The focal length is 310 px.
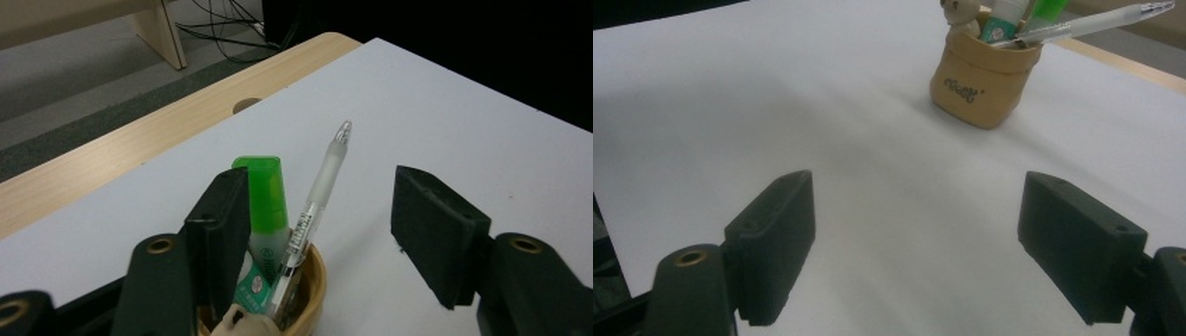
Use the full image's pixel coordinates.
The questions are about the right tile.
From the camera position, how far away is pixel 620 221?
7.84 inches

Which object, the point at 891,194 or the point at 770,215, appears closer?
the point at 770,215

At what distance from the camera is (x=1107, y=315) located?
6.8 centimetres

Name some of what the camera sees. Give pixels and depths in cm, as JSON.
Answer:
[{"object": "cup", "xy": [981, 79], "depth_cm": 24.6}]

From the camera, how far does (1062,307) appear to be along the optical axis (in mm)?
175

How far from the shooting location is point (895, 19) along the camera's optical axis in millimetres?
443

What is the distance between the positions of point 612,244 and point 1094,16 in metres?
0.350

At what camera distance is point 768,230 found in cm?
6.7

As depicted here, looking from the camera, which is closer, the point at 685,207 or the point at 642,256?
the point at 642,256

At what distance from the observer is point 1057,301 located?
0.177m

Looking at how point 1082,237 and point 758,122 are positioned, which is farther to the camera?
point 758,122

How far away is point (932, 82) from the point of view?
291mm

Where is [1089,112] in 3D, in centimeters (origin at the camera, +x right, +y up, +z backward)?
(20.3, 5.6, -30.7)

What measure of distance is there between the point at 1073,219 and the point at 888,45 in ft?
1.170

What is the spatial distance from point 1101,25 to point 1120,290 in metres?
0.209

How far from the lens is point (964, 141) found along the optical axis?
0.268 metres

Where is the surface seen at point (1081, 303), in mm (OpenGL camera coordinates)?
(46, -32, -72)

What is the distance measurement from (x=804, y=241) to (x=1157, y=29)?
1.732 metres
